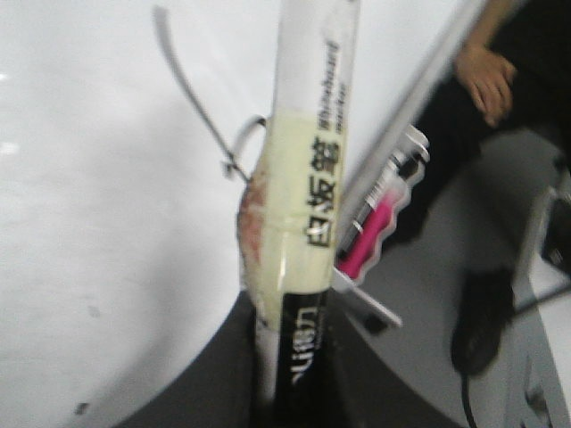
Prompt: How far is pixel (320, 345) from me, looking through this camera?
A) 8.6 centimetres
B) 5.4 centimetres
Response: A)

Prompt: Check which of pixel (19, 136) and pixel (394, 97) is farther from the camera.
A) pixel (394, 97)
B) pixel (19, 136)
Response: A)

Prompt: I'm wondering how far pixel (19, 136) is from pixel (11, 165). Report lengths in centimetres.
Response: 0.7 centimetres.

Prompt: At what distance from the camera does pixel (100, 111) appear?
A) 25.4 centimetres
B) 12.7 centimetres
C) 50.8 centimetres
D) 6.4 centimetres
Response: B)

Prompt: Which is the closer of the two, pixel (254, 391) or pixel (11, 165)?
A) pixel (11, 165)
B) pixel (254, 391)
Response: B)

Prompt: How far does the camera sit from pixel (92, 24)?
A) 7.8 centimetres
B) 12.3 centimetres
C) 4.9 centimetres
Response: B)

Prompt: Any idea how far pixel (254, 391) is from pixel (320, 345) (centimetres)?
Response: 1.5 centimetres.

